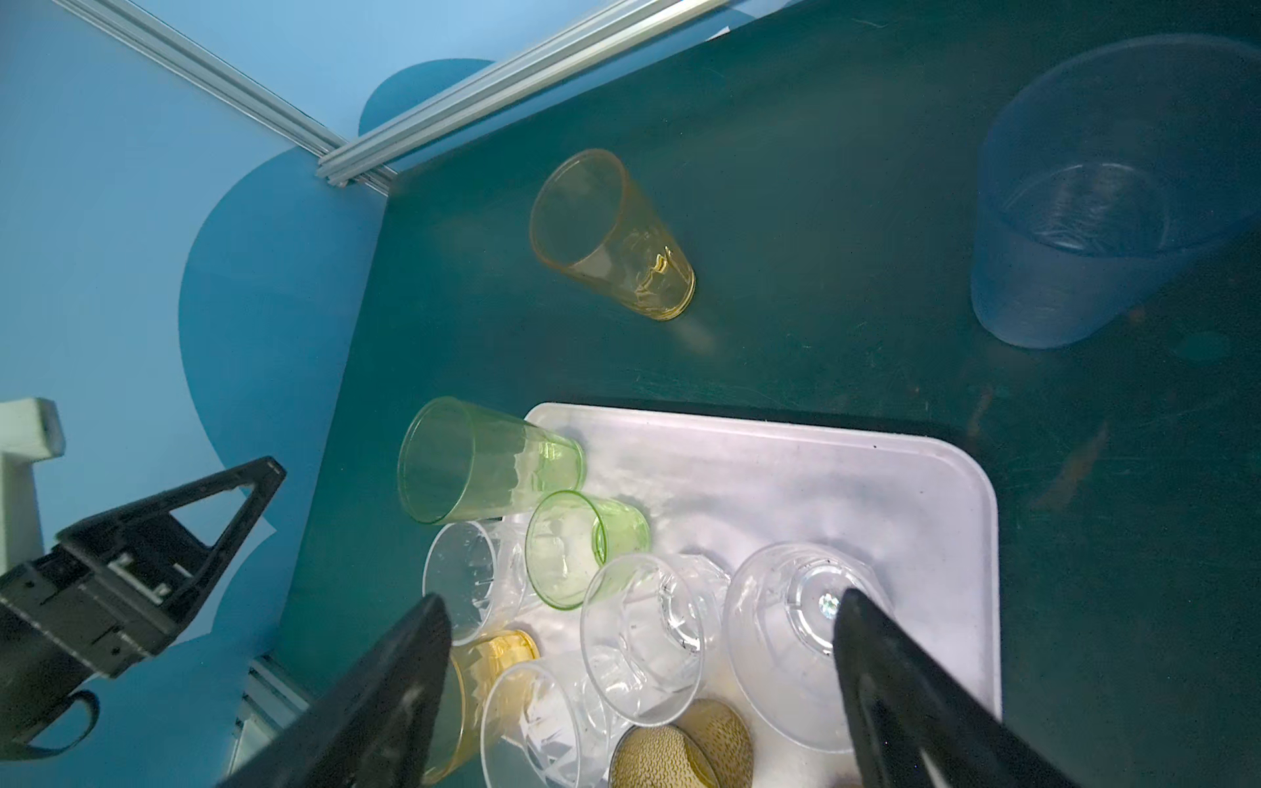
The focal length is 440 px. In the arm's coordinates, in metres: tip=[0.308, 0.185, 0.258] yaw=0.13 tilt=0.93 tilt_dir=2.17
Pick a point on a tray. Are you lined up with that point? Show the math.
Tray: pixel (733, 485)
Spot straight below the gripper: (820, 569)
Offset right in the image ~ -0.057 m
Offset up in the image ~ 0.053 m
Image right, in the arm's axes = (cos(yaw), sin(yaw)) = (cos(0.13), sin(0.13)) = (0.992, 0.130)
Image up, in the arm's axes = (-sin(yaw), cos(yaw)) = (-0.130, 0.992)
Move = offset right * image right + offset up * image up = -0.057 * (0.992, 0.130) + 0.053 * (-0.130, 0.992) = (-0.063, 0.045) m
Target = tip + move = (0.308, 0.185) + (-0.063, 0.045) = (0.245, 0.230) m
Distance to move = sqrt((-0.063)**2 + 0.045**2) = 0.077 m
Lined up (within 0.02 m)? 0.077 >= 0.02, so no
